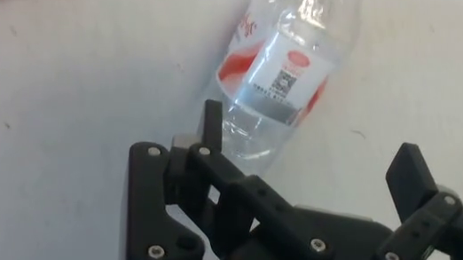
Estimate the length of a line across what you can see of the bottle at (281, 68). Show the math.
Physical size ≈ 6.3 cm
Endpoints: (230, 42), (322, 89)
Size in the image = √((322 − 230)² + (89 − 42)²) = 103 px
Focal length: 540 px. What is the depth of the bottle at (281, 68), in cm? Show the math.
Distance = focal length × physical size ÷ size in the image = 540 × 6.3 ÷ 103 = 33.0 cm
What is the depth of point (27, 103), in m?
0.37
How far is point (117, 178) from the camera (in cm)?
41.6
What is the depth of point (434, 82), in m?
0.40
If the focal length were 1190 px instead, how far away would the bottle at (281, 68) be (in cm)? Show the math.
Distance = focal length × physical size ÷ size in the image = 1190 × 6.3 ÷ 103 = 72.8 cm
